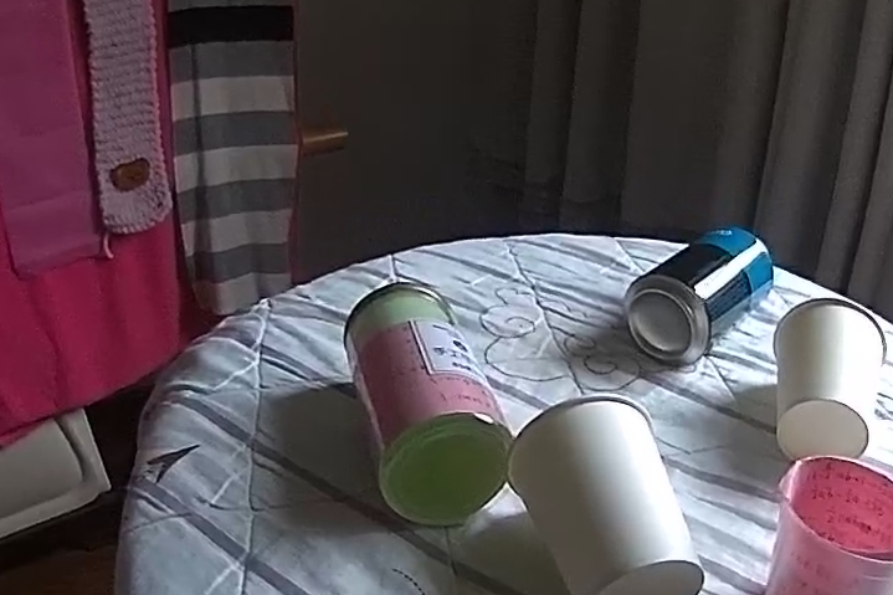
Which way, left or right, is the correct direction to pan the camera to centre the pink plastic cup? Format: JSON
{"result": "right"}

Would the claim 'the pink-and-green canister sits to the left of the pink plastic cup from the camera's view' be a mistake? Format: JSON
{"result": "no"}

